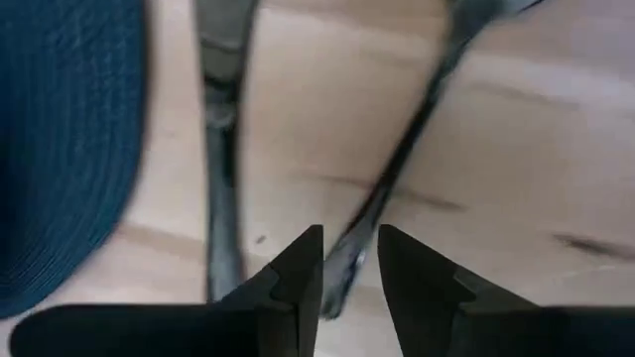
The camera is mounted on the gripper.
In the camera view, is neither 'the gripper is right of the knife located at <219, 149>' nor 'the knife located at <219, 149> is left of the gripper' false?
=> yes
If this photo is mirrored horizontally, which side of the spoon located at <407, 139> will the knife located at <219, 149> be on, right or left?
=> right
